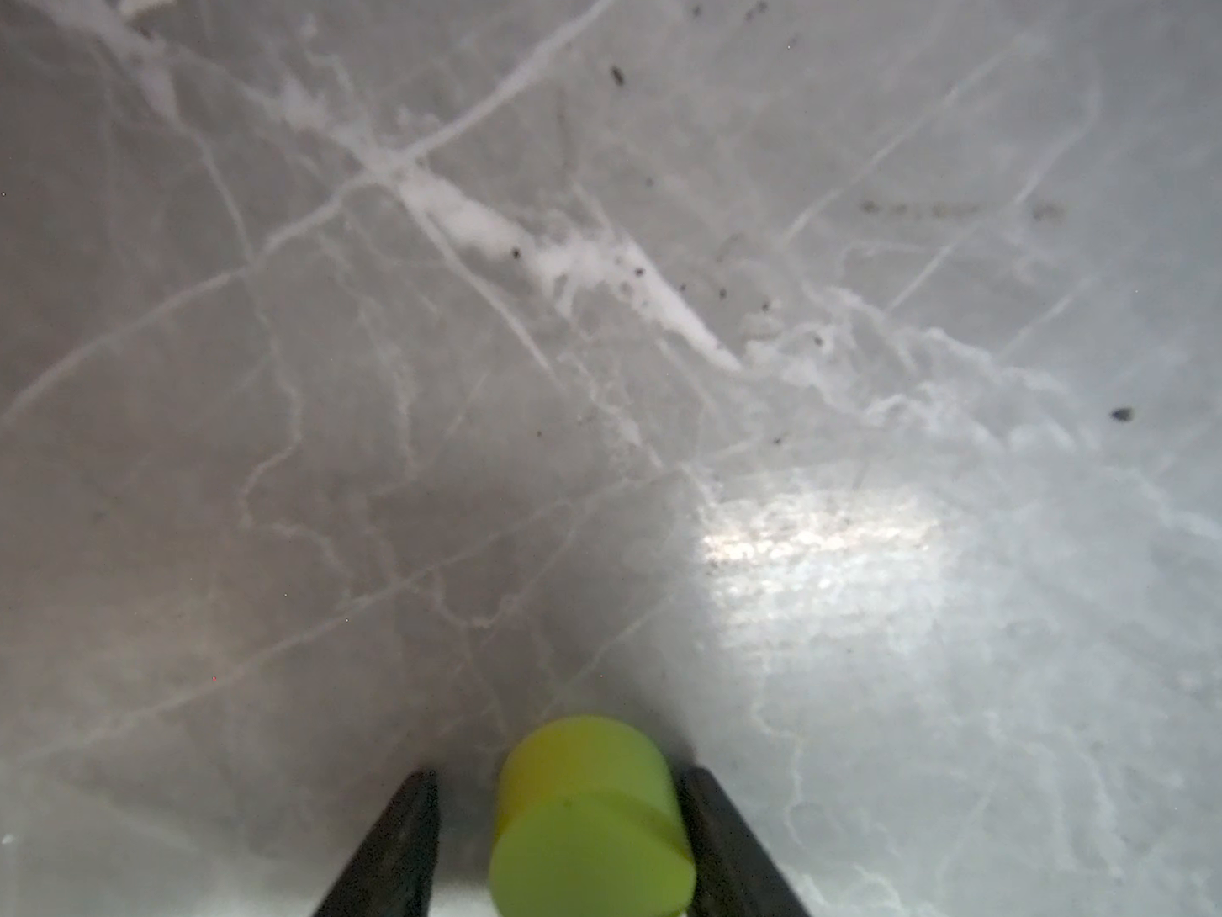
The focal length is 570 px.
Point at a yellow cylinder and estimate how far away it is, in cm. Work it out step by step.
Position in the image: (589, 850)
Edge pixels: (491, 861), (679, 815)
Span in the image = √((679 - 491)² + (861 - 815)²) = 194 px
Real span ≈ 2.8 cm
Depth = focal length × real span / span in the image = 570 × 2.8 / 194 = 8.2 cm
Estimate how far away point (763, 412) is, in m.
0.08
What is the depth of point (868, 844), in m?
0.10
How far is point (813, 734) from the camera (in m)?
0.10
